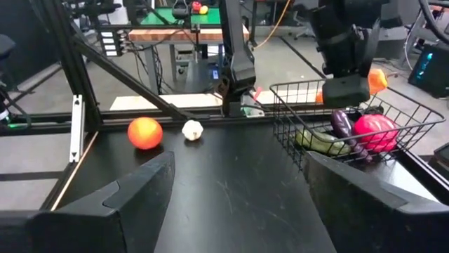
Input: If a tool sweeps the orange tomato near (145, 132) leftward in the camera image, does the orange tomato near (145, 132) get closer to the eggplant?
Output: no
Input: Going to the eggplant after the orange tomato near (145, 132), would the gripper head right or left?
Output: right
